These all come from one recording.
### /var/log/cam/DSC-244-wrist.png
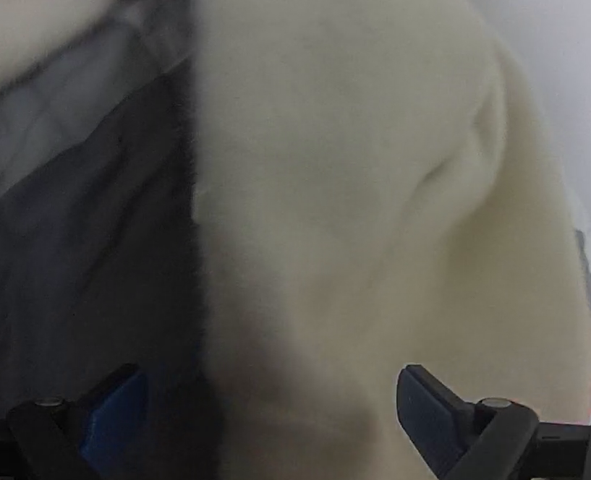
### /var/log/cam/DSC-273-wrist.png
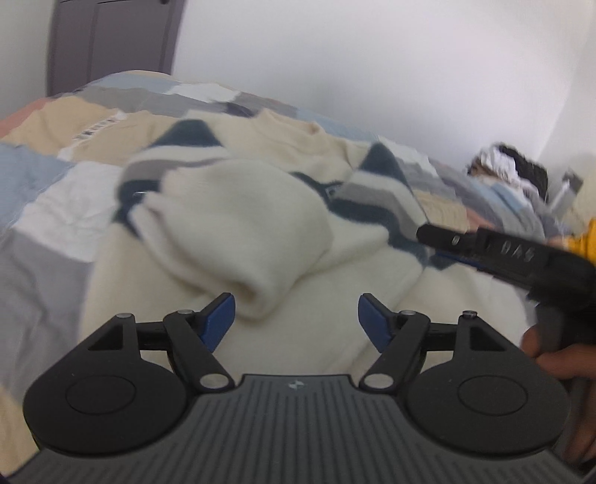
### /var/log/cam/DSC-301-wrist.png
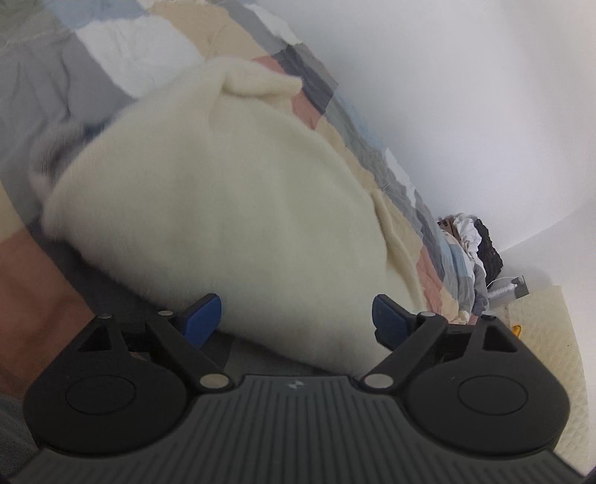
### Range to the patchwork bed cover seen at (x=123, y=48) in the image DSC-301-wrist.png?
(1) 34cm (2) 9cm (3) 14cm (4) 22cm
4

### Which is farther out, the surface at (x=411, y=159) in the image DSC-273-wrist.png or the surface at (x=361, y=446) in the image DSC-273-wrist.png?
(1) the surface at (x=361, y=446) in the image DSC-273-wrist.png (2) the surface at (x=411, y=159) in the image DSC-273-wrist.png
2

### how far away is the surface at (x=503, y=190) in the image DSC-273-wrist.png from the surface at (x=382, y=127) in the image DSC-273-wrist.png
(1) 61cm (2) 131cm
1

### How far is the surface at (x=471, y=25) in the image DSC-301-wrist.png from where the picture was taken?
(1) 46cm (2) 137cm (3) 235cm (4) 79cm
4

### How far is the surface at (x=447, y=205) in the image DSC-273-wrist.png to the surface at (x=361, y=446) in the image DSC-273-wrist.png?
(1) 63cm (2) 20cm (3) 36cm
1

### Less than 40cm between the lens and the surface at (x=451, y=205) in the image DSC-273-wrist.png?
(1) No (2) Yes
1

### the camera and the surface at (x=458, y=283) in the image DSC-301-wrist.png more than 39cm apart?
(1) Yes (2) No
1

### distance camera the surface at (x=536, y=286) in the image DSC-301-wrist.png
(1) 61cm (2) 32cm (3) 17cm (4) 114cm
4

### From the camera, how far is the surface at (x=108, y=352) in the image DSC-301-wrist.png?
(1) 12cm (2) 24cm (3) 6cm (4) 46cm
3

